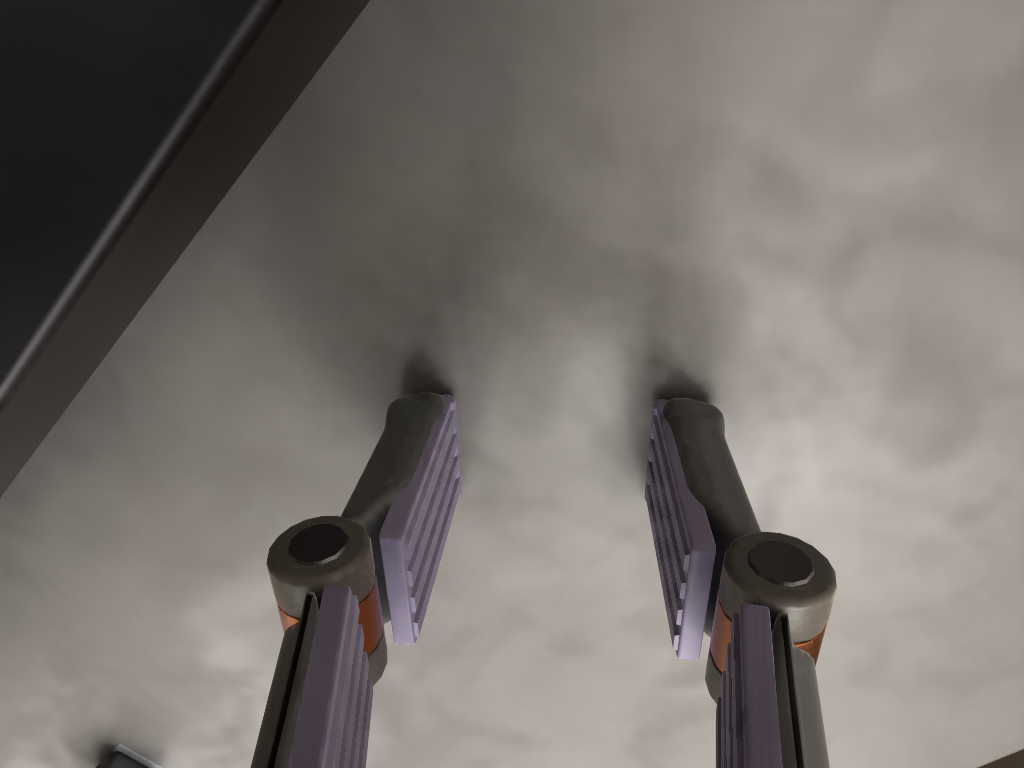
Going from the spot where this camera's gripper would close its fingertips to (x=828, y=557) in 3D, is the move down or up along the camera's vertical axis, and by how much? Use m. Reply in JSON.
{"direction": "down", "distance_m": 0.019}

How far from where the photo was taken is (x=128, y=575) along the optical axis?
0.177 meters

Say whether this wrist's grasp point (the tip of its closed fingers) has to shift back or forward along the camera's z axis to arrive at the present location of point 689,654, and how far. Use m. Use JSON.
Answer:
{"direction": "back", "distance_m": 0.023}

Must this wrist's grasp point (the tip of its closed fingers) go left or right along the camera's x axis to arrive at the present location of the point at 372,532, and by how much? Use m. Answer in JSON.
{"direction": "left", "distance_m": 0.030}

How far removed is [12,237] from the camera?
0.300 ft

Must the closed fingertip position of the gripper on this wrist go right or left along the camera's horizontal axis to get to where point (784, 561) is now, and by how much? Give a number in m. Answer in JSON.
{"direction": "right", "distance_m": 0.030}

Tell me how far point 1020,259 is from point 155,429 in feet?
0.568

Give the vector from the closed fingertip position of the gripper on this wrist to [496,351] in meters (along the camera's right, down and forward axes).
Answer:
(-0.011, -0.026, 0.003)

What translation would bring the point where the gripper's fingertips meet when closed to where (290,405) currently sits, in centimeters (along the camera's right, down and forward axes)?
(-5.4, -1.5, 1.3)

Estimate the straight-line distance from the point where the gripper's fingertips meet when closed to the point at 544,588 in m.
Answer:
0.044

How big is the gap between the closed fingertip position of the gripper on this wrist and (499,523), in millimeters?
29

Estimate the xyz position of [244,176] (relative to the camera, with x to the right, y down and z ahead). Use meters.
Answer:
(-0.048, -0.037, 0.126)

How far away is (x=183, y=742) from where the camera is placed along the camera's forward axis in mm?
209

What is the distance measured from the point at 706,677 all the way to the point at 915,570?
2.99 inches

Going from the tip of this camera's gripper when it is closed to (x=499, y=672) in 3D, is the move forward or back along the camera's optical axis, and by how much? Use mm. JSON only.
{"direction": "forward", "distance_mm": 48}

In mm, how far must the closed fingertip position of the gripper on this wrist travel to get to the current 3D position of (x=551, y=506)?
22

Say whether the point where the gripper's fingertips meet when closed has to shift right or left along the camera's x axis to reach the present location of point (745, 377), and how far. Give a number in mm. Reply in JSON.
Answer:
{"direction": "right", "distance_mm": 38}

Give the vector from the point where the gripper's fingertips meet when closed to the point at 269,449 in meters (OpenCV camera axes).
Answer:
(-0.061, -0.005, 0.019)

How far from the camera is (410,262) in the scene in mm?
131

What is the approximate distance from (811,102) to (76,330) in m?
0.122
